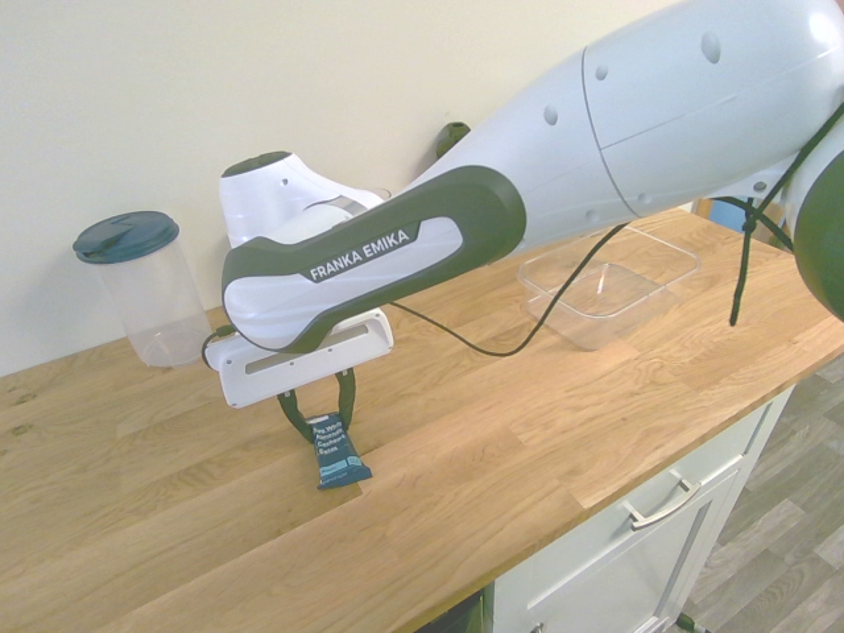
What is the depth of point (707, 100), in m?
0.256
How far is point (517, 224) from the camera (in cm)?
30.1
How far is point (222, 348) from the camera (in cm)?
54.3
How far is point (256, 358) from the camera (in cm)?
55.3
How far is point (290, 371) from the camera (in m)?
0.578
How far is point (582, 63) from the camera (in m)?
0.291
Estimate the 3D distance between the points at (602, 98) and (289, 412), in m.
0.472
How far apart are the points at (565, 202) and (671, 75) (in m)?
0.080
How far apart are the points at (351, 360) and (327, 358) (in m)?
0.030
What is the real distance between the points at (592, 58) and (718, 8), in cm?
6.3
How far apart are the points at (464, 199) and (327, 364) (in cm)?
34.7
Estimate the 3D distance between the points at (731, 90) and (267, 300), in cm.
30.5
